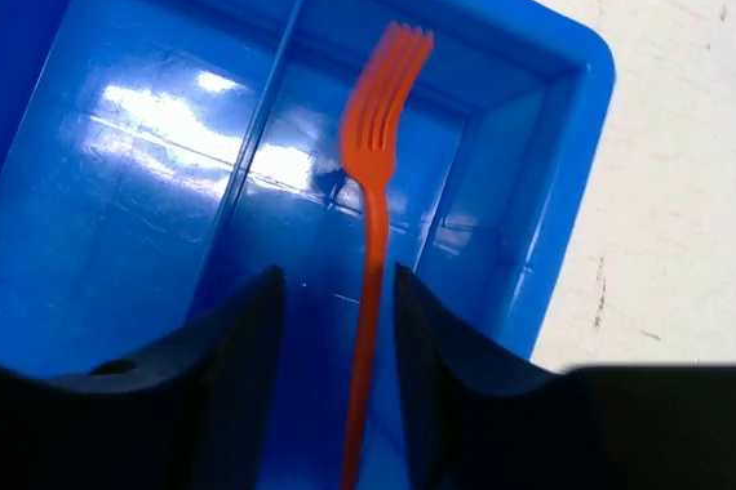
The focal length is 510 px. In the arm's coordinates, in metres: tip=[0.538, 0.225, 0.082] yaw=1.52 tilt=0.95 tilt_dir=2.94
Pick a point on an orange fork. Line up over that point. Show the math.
Orange fork: pixel (372, 114)
Going straight down, the gripper lands at: (316, 269)
Offset right in the picture ≈ 0.015 m
Offset up in the picture ≈ 0.055 m
Picture right, in the arm's axes = (cos(yaw), sin(yaw)) = (cos(1.52), sin(1.52)) = (0.051, 0.999)
Picture up, in the arm's axes = (-sin(yaw), cos(yaw)) = (-0.999, 0.051)
Move = offset right × picture right + offset up × picture up = 0.015 × (0.051, 0.999) + 0.055 × (-0.999, 0.051) = (-0.054, 0.018) m
New position = tip + move = (0.538, 0.225) + (-0.054, 0.018) = (0.484, 0.243) m
Distance to move = √((-0.054)² + 0.018²) = 0.057 m
Already lined up (within 0.02 m)? 0.057 ≥ 0.02, so no
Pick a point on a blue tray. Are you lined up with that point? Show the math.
Blue tray: pixel (154, 62)
Going straight down, the gripper lands at: (316, 269)
Offset right in the picture ≈ -0.063 m
Offset up in the picture ≈ 0.079 m
Picture right, in the arm's axes = (cos(yaw), sin(yaw)) = (cos(1.52), sin(1.52)) = (0.051, 0.999)
Picture up, in the arm's axes = (-sin(yaw), cos(yaw)) = (-0.999, 0.051)
Move = offset right × picture right + offset up × picture up = -0.063 × (0.051, 0.999) + 0.079 × (-0.999, 0.051) = (-0.082, -0.059) m
New position = tip + move = (0.538, 0.225) + (-0.082, -0.059) = (0.456, 0.166) m
Distance to move = √((-0.082)² + (-0.059)²) = 0.101 m
Lined up (within 0.02 m)? 0.101 ≥ 0.02, so no
